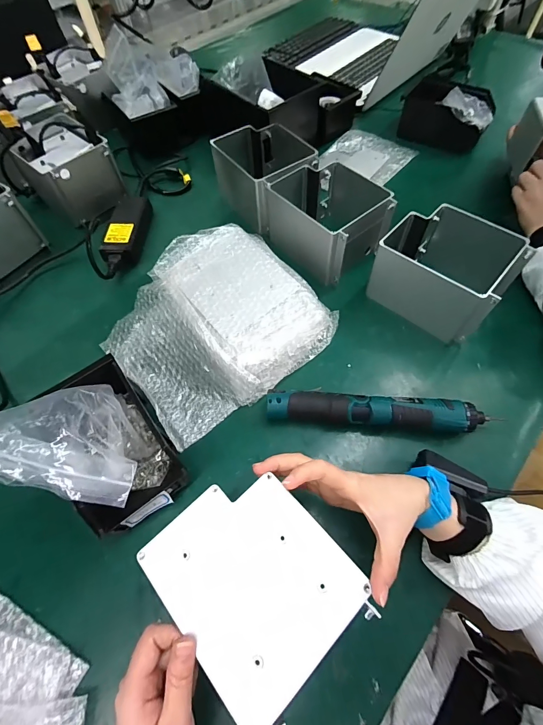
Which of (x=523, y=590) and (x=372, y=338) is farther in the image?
(x=372, y=338)

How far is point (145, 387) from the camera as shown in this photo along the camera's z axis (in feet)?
1.484

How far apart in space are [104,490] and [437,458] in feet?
1.108

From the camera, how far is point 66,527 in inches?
14.81

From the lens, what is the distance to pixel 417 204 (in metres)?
0.620

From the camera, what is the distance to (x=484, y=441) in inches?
15.92

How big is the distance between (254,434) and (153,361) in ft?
0.574

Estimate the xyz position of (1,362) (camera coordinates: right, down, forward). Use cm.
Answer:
(-39.0, 0.0, 47.9)

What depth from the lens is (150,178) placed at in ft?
2.201

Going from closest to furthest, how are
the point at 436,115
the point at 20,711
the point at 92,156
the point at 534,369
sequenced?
the point at 20,711, the point at 534,369, the point at 92,156, the point at 436,115

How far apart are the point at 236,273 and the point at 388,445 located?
304 millimetres

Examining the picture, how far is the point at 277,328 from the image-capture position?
424mm

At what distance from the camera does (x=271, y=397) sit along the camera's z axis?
1.334ft

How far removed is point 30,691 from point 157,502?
0.185 m

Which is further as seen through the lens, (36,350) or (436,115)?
(436,115)

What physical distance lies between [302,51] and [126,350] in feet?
3.213

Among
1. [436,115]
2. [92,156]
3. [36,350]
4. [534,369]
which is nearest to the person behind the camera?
[534,369]

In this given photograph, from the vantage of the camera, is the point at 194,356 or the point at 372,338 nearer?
the point at 194,356

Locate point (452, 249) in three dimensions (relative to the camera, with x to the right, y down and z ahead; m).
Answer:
(0.305, -0.190, 0.560)

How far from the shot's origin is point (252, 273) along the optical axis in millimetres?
458

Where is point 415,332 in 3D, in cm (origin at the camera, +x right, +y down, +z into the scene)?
(21.5, -4.5, 49.5)

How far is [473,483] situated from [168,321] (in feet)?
1.342

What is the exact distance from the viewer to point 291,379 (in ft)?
1.503
